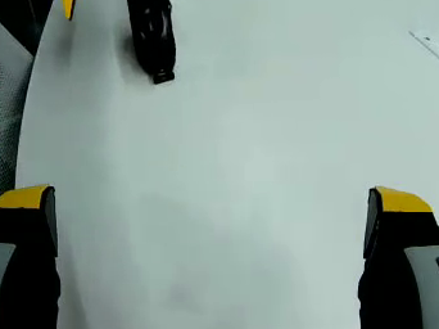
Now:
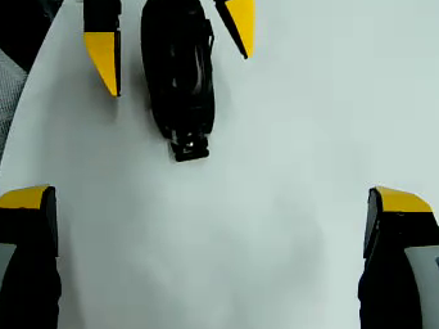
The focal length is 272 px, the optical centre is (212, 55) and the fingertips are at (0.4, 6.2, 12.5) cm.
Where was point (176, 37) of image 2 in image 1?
[149, 2]
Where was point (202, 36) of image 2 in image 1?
[164, 4]
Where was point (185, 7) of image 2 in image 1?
out of view
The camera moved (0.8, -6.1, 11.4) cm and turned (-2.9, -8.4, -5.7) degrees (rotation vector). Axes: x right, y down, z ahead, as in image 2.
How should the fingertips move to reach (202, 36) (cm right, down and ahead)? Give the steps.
Match in image 1: (164, 4)
Lens distortion: small
With the camera's turn undone = (164, 4) rotated by (2.9, 8.4, 5.7) degrees = (210, -12)
Disparity in y = -12 − 36 = -48 px
Pixels from centre = -12 − 55 = -67 px
Depth = (focal length × move down − pixels from centre × move ahead) ÷ disparity = (272 × (-6.1) − (-67) × 11.4) ÷ (-48) = (-1659.2 − (-763.8)) ÷ (-48) = -895.4 ÷ (-48) = 18.7 cm
Right of the camera = (x − centre x) × depth ÷ focal length = (202 − 212) × 18.7 ÷ 272 = -0.7 cm
Down from the camera = (y − centre y) × depth ÷ focal length = (36 − 55) × 18.7 ÷ 272 = -1.3 cm
From the fingertips = (right, down, depth) − fingertips = (-0.7, -1.3, 18.7) − (0.4, 6.2, 12.5) = (-1.1, -7.5, 6.2) cm
Is that point where the fingertips would close? no
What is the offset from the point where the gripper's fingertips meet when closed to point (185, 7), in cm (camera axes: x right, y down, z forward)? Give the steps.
Match in image 1: out of view, so can't triangulate
Estimated depth ≈ 19.7 cm
Right of the camera = (x − centre x) × depth ÷ focal length = (185 − 212) × 19.7 ÷ 272 = -2.0 cm
Down from the camera = (y − centre y) × depth ÷ focal length = (7 − 55) × 19.7 ÷ 272 = -3.5 cm
From the fingertips = (right, down, depth) − fingertips = (-2.0, -3.5, 19.7) − (0.4, 6.2, 12.5) = (-2.4, -9.7, 7.2) cm
Is that point where the fingertips would close? no
